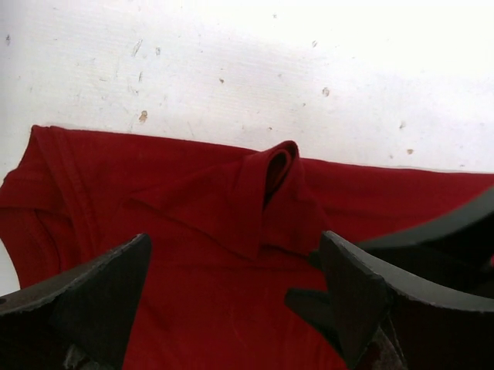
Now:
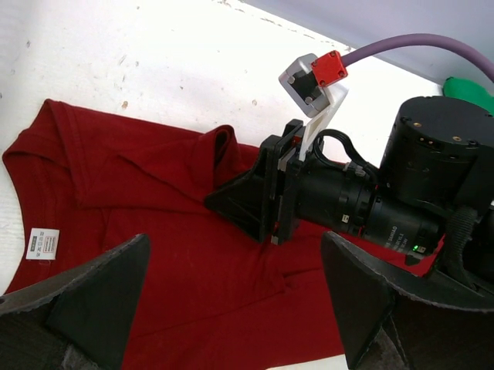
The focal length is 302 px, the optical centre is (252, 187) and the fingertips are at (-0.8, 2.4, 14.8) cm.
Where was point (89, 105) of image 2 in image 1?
[94, 124]
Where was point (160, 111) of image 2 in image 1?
[193, 120]
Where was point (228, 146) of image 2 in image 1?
[289, 173]
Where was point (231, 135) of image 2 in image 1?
[294, 155]
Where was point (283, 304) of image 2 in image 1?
out of view
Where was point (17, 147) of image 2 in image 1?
[1, 201]
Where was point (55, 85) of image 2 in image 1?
[49, 98]
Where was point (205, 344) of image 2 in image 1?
out of view
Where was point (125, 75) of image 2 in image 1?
[142, 72]
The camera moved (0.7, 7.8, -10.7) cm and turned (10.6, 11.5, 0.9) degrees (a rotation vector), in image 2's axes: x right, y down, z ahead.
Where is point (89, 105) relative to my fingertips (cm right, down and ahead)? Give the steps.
Match in image 1: (94, 124)
Lens distortion: small
With the camera's turn undone = (94, 124) rotated by (-10.6, -11.5, -0.9) degrees = (11, 179)
Shift in x = 11 - 89 = -78 px
Pixels from centre = 11 - 252 = -241 px
Depth = (focal length * move right - pixels from centre * move ahead) / shift = (302 * 0.7 - (-241) * (-10.7)) / (-78) = (211.4 - 2578.7) / (-78) = -2367.3 / (-78) = 30.4 cm
Right of the camera: about -16.6 cm
Down from the camera: about -8.3 cm
From the fingertips = (right, down, depth) - fingertips = (-16.6, -8.3, 30.4) - (-0.8, 2.4, 14.8) = (-15.8, -10.7, 15.6) cm
Would closing now pinch that exact spot? no
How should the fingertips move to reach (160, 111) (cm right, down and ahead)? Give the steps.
Match in image 1: (193, 120)
Lens distortion: small
With the camera's turn undone = (193, 120) rotated by (-10.6, -11.5, -0.9) degrees = (128, 176)
Shift in y = 176 - 111 = 65 px
Pixels from centre = 176 - 187 = -11 px
Depth = (focal length * move down - pixels from centre * move ahead) / shift = (302 * 7.8 - (-11) * (-10.7)) / 65 = (2355.6 - 117.7) / 65 = 2237.9 / 65 = 34.4 cm
Right of the camera = (x - centre x) * depth / focal length = (160 - 252) * 34.4 / 302 = -10.5 cm
Down from the camera = (y - centre y) * depth / focal length = (111 - 187) * 34.4 / 302 = -8.7 cm
From the fingertips = (right, down, depth) - fingertips = (-10.5, -8.7, 34.4) - (-0.8, 2.4, 14.8) = (-9.7, -11.1, 19.6) cm
Would closing now pinch that exact spot? no
